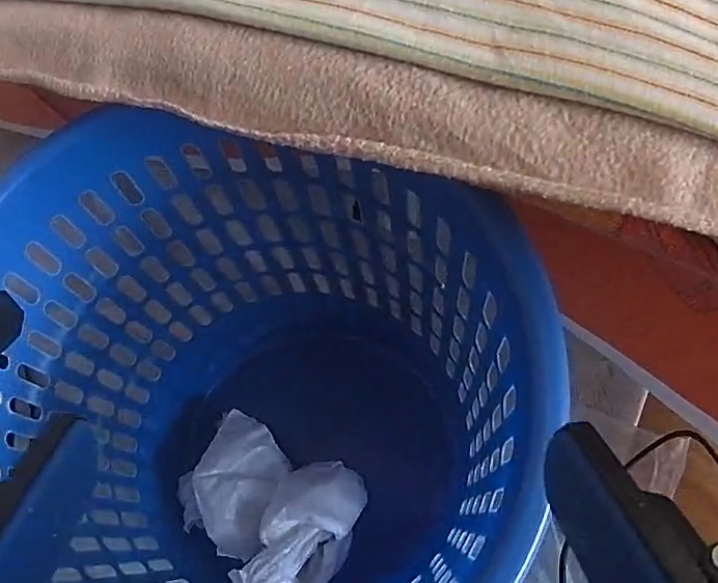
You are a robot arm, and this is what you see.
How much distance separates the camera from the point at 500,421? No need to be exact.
9in
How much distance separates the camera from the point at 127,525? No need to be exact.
13in
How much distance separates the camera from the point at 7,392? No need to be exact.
11in
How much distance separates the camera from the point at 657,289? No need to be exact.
9in
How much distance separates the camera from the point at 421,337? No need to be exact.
15in
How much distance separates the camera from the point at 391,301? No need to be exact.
15in
